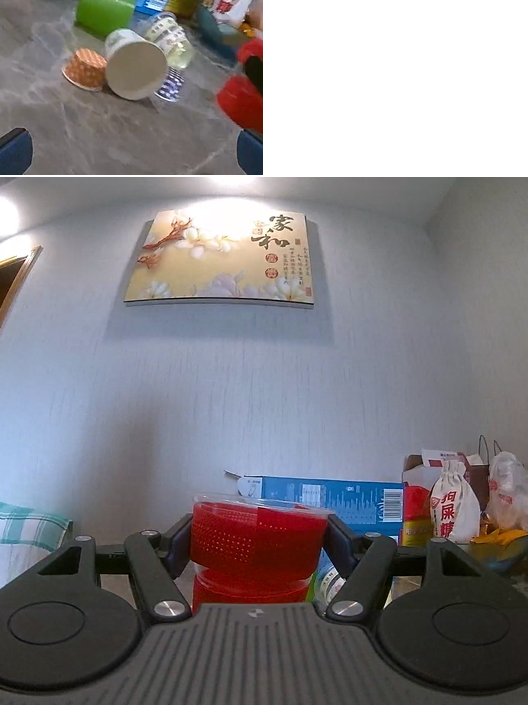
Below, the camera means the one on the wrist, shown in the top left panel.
How wide is the orange dotted cup @ <83, 71> from the gripper's point of view in m? Reply in plain English. The real width of the orange dotted cup @ <83, 71> is roughly 0.045 m.
